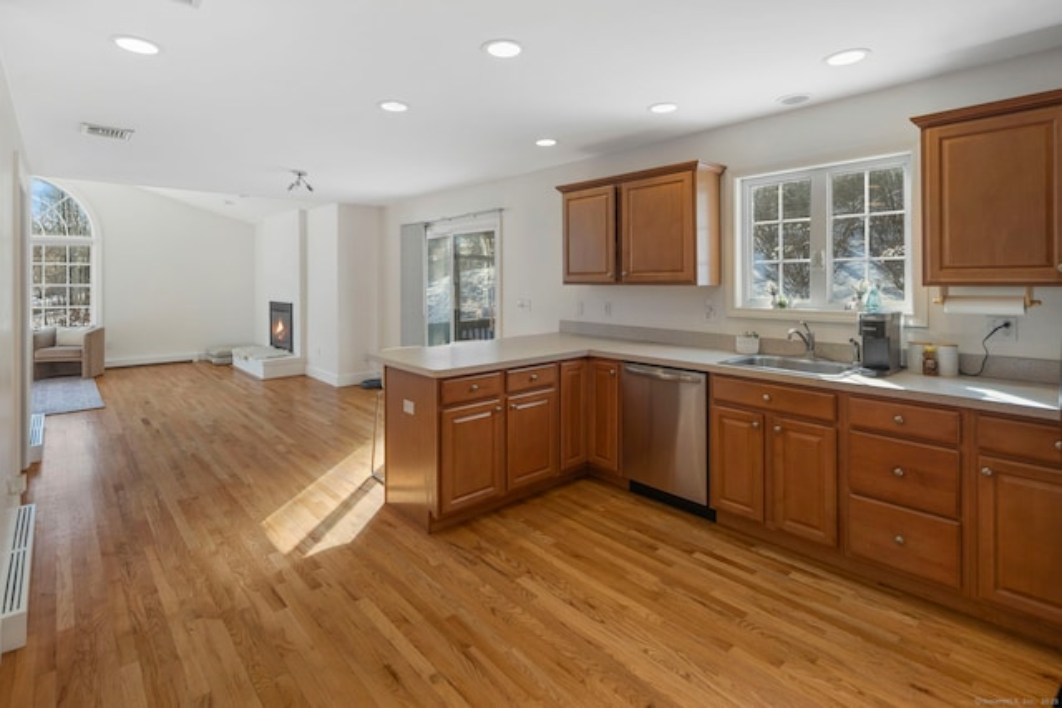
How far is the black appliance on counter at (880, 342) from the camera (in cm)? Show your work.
Edges: (880, 312), (880, 371)
True span ~ 28.7 cm
Span in the image = 371 - 312 = 59 px
Focal length ~ 570 px
Depth = focal length * true span / span in the image = 570 * 28.7 / 59 = 277.3 cm
